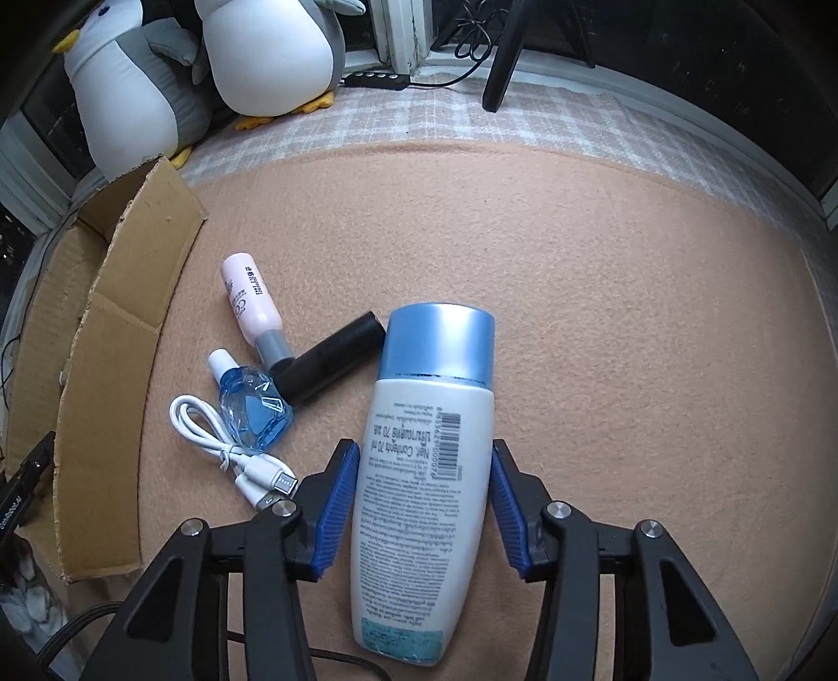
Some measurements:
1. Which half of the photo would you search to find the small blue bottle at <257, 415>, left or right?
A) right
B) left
B)
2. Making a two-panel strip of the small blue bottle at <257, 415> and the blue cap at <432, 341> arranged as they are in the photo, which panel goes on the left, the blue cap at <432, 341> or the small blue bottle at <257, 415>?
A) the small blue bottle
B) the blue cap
A)
